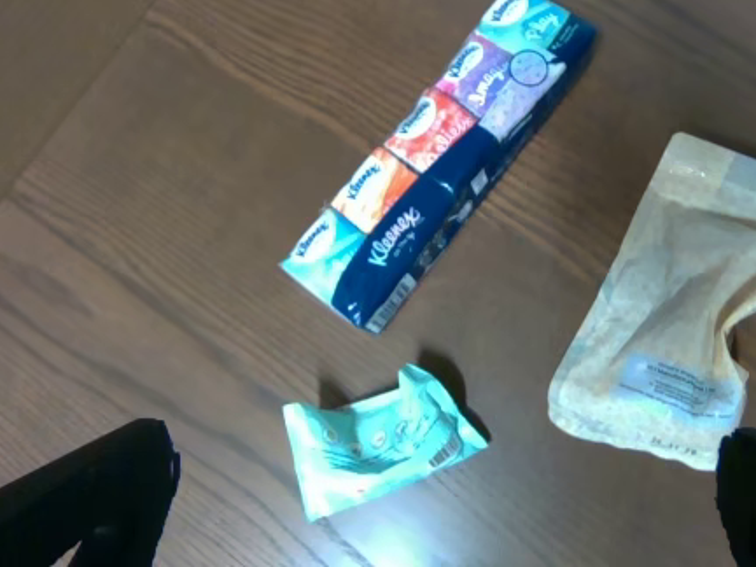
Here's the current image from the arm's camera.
1. side-to-side offset of the blue tissue pack at pixel (361, 266) from fingertips
A rough figure will do.
Left: 54 millimetres.
2. Along the approach axis only, how far from the fingertips to the blue tissue pack at pixel (361, 266)? A rough figure will do.
258 millimetres.
3. How far must the jaws travel forward to reach the level of the teal packet at pixel (368, 445)? A rough figure will do.
212 millimetres.
4. How far apart are the fingertips and the beige pouch at pixel (749, 242)? A rough figure will do.
339 millimetres.
5. Which way to the teal packet at pixel (368, 445) from the tool tip, left or right?
Left.
